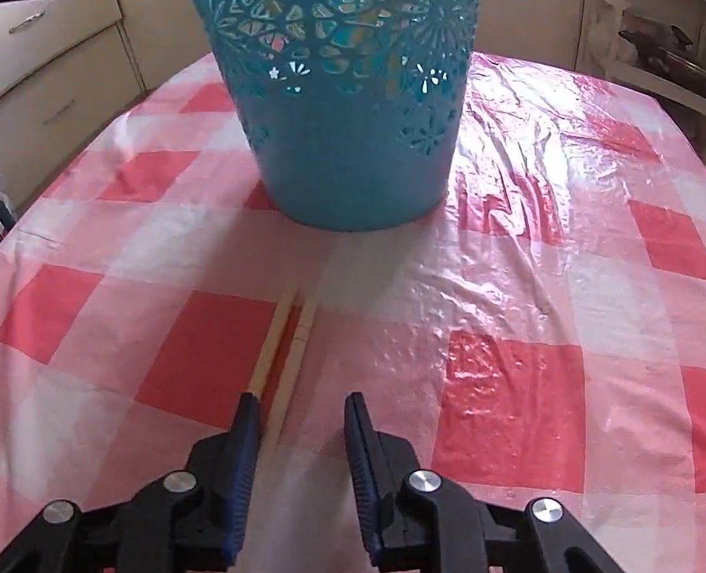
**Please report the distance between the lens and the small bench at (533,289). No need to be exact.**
16 centimeters.

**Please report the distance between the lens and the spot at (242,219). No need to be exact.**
20 centimeters.

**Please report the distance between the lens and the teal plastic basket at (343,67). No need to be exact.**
12 centimeters.

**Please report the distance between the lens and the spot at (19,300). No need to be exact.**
17 centimeters.

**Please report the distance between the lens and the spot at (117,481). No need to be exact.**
11 centimeters.

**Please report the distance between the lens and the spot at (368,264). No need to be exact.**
17 centimeters.

